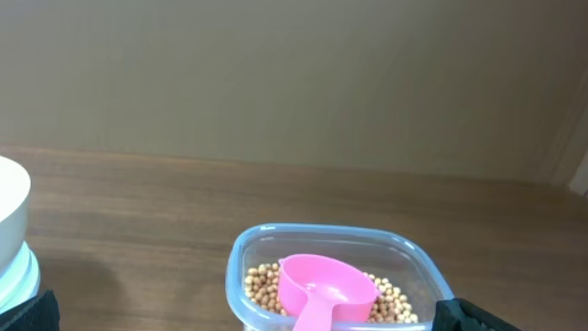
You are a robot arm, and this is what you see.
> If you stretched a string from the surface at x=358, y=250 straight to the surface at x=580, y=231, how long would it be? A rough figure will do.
~40 centimetres
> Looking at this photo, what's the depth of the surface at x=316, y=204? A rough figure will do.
~54 centimetres
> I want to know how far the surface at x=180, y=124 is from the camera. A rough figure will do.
~60 centimetres
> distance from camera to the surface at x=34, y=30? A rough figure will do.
~52 centimetres
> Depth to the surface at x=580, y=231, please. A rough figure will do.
~57 centimetres
